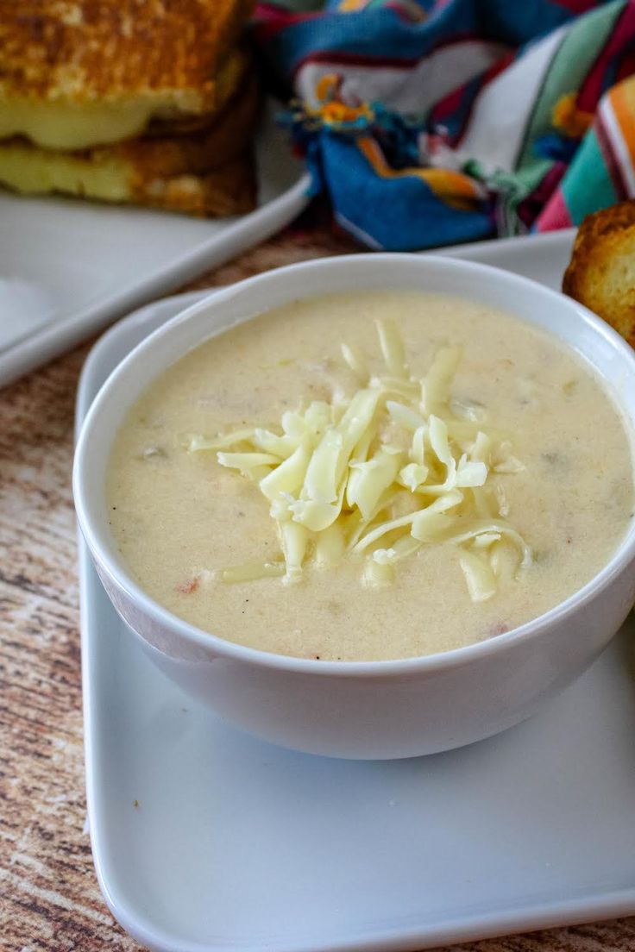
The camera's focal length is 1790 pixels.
Q1. What's the z-distance of the cheese garnish pile from the camera?
A1. 14.7 inches

Q2. How broad is the cheese garnish pile?
A2. 2.8 inches

